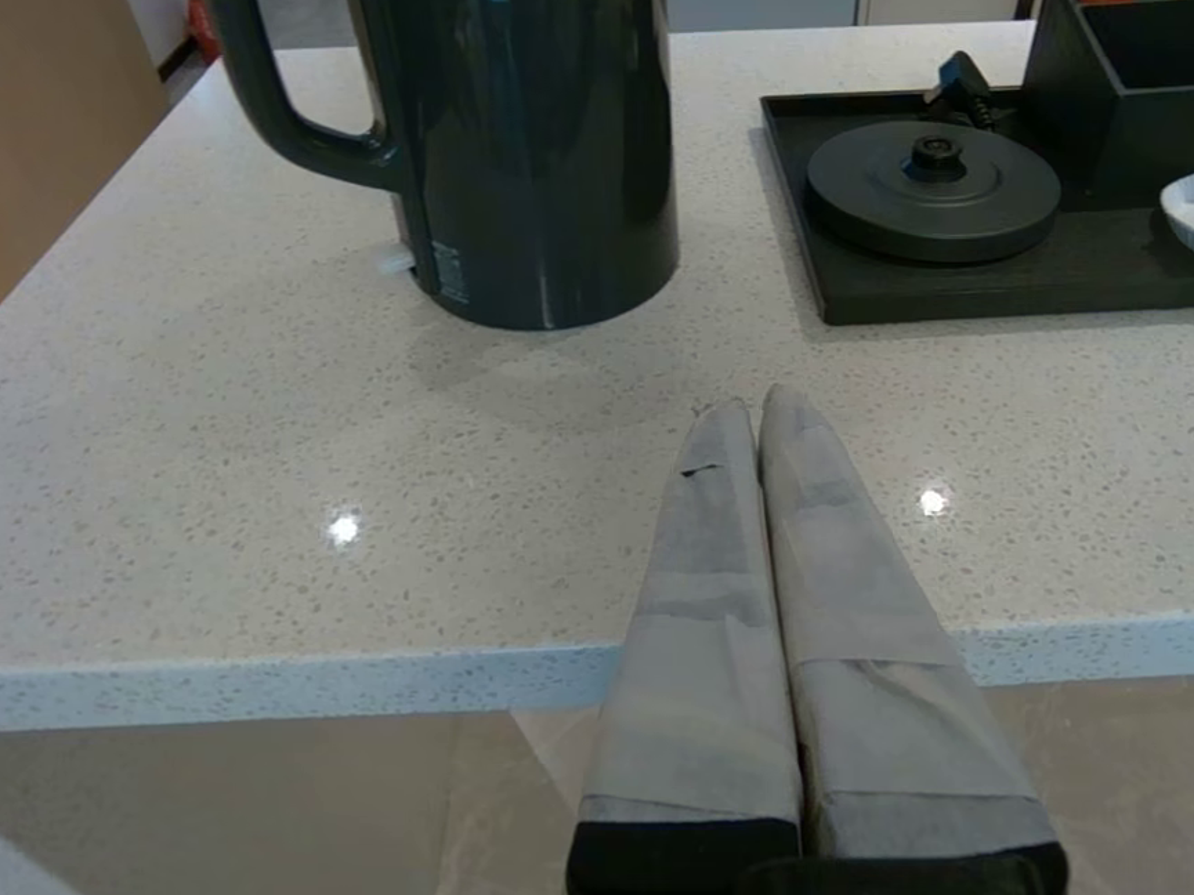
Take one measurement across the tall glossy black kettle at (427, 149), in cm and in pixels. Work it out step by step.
Real size ≈ 16.7 cm
Opposite edges: (274, 149), (670, 149)
Size in the image = 670 - 274 = 396 px
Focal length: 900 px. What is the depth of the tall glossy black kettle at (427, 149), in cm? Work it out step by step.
Depth = focal length * real size / size in the image = 900 * 16.7 / 396 = 38.0 cm
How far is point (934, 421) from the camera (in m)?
0.390
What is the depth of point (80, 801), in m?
0.430
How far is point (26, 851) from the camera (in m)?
0.408
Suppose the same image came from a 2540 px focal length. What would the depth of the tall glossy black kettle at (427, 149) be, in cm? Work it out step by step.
Depth = focal length * real size / size in the image = 2540 * 16.7 / 396 = 107.1 cm
